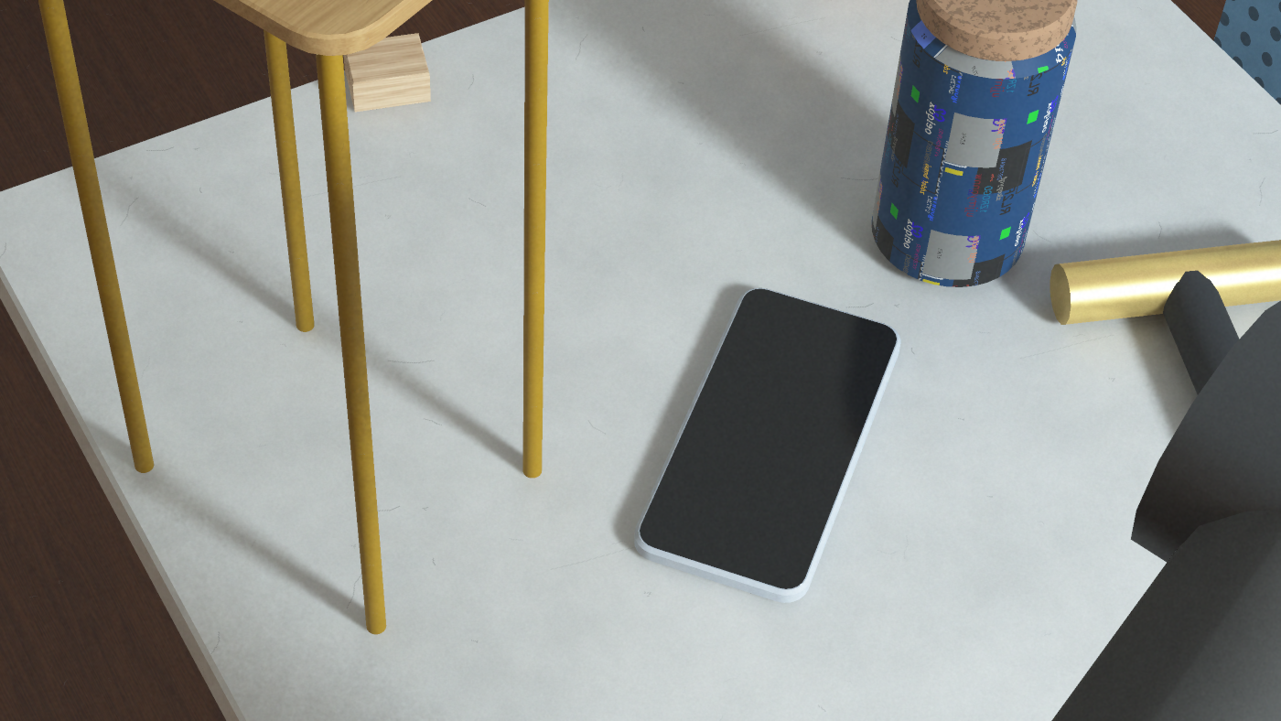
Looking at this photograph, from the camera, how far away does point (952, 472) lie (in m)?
0.961

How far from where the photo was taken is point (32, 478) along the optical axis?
195.6cm

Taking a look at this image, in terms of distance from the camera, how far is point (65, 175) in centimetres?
104.7

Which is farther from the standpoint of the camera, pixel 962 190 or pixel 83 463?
pixel 83 463

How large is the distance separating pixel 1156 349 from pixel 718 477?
208mm

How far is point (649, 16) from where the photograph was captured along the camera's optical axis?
113.1cm

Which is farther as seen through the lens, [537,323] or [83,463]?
[83,463]

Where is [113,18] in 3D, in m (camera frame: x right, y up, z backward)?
(-0.524, 0.339, -2.320)

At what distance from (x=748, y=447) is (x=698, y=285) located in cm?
9.8

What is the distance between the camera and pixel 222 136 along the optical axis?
106.7cm

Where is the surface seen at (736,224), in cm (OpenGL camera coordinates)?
(4.3, 6.1, -104.5)

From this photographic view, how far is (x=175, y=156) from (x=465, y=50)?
0.486 feet

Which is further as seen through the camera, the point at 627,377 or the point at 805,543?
the point at 627,377

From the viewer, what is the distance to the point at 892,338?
99.5 centimetres

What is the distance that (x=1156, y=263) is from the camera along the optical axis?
100.4 cm

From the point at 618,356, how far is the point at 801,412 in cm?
8.4

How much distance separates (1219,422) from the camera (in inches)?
19.76
